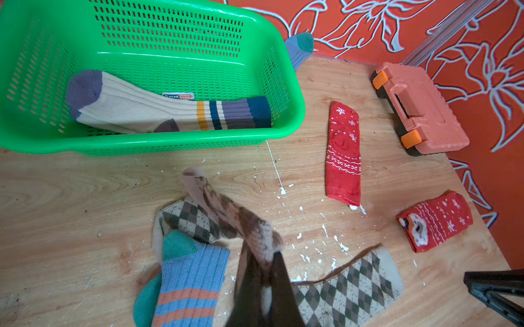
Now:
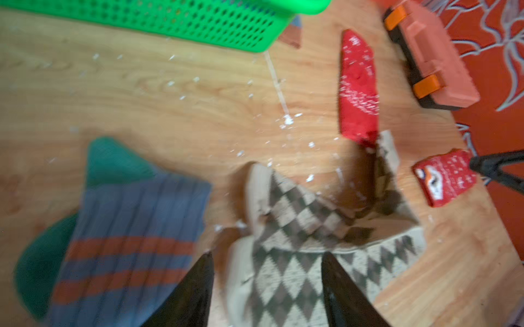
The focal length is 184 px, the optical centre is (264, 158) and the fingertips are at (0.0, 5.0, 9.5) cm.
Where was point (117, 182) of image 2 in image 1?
[178, 256]
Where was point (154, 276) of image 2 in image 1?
[197, 311]
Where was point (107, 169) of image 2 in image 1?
[173, 249]
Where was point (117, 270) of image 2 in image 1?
[178, 307]
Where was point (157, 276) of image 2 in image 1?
[198, 311]
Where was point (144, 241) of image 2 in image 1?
[192, 292]
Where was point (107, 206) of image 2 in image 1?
[175, 272]
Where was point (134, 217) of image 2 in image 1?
[188, 277]
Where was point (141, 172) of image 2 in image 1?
[191, 249]
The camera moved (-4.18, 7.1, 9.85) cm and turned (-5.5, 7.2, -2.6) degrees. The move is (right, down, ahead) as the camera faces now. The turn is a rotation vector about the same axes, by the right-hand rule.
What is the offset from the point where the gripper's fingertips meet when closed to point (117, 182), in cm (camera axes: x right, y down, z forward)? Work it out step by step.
Match in image 1: (178, 256)
Lens distortion: small, but non-square pixels can throw off triangulation
Depth by eye ≈ 13.1 cm
Right of the camera = (x - centre x) × depth / focal length = (117 - 264) × 13.1 / 184 = -10.5 cm
Down from the camera = (y - centre y) × depth / focal length = (182 - 158) × 13.1 / 184 = 1.7 cm
From the fingertips = (right, down, depth) - fingertips = (-10.5, 1.7, 13.1) - (0.0, 5.0, 9.5) = (-10.5, -3.3, 3.6) cm
Between the fingers? no
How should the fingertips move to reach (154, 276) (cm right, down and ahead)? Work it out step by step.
Match in image 1: (197, 311)
Lens distortion: small, but non-square pixels can throw off triangulation
Depth by eye ≈ 12.4 cm
Right of the camera ≈ -7.4 cm
Down from the camera ≈ 7.5 cm
From the fingertips = (right, down, depth) - fingertips = (-7.4, 7.5, 12.4) - (0.0, 5.0, 9.5) = (-7.4, 2.5, 2.9) cm
Between the fingers? no
